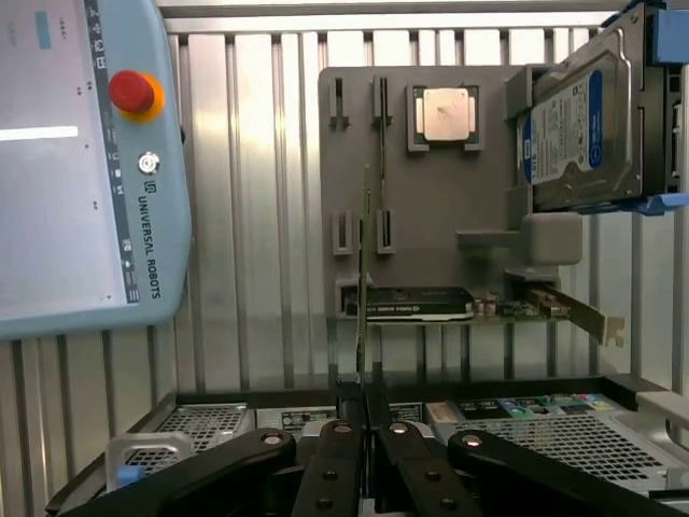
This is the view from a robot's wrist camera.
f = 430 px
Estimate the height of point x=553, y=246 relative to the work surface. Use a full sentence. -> Relative to the work surface, the height of point x=553, y=246 is 6 in.
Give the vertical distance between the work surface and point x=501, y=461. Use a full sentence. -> Point x=501, y=461 is 11 in above the work surface.
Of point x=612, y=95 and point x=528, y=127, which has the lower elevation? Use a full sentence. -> Of point x=612, y=95 and point x=528, y=127, point x=528, y=127 is lower.
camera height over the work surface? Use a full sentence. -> The lens's height over the work surface is 15 in.
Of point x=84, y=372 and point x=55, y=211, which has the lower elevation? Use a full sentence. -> The one that's lower is point x=84, y=372.
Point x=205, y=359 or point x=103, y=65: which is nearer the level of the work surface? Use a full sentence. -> The one that's lower is point x=205, y=359.
